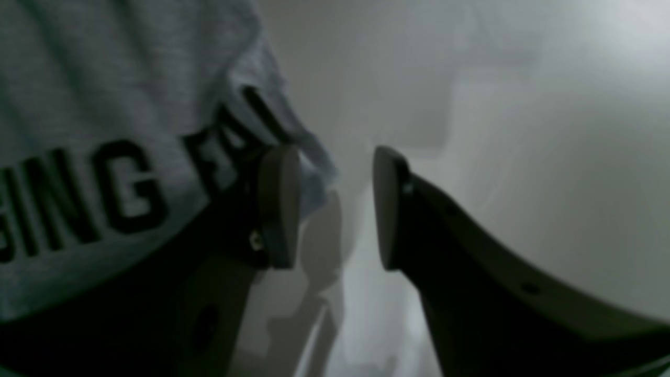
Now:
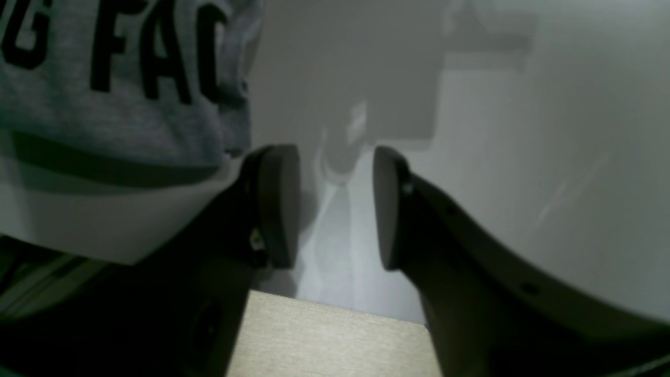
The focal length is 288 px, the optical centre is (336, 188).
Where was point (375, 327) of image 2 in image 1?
out of view
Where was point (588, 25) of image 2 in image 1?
[567, 259]
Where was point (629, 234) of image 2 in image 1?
out of view
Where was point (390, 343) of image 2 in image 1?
out of view
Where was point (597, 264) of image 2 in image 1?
out of view
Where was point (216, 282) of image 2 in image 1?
on the gripper
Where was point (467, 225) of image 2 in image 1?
on the gripper
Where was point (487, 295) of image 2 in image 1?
on the gripper
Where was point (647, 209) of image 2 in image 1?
out of view
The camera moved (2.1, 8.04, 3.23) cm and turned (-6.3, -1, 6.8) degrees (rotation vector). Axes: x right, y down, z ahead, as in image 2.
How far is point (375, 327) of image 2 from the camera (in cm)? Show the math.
In image 1: out of view, so can't triangulate
Depth ≈ 105.3 cm
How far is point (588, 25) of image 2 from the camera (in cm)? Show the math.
In image 1: (567, 259)
Lens distortion: small
Without the rotation = (567, 259) rotated by (6.3, 1, -6.8) degrees = (577, 199)
Parallax in y = 199 - 25 = 174 px
Pixels from centre = 199 - 188 = 11 px
Depth = (focal length × move down - pixels from centre × move ahead) / parallax = (288 × 8.04 - 11 × 3.23) / 174 = (2315.52 - 35.53) / 174 = 2279.99 / 174 = 13.1 cm
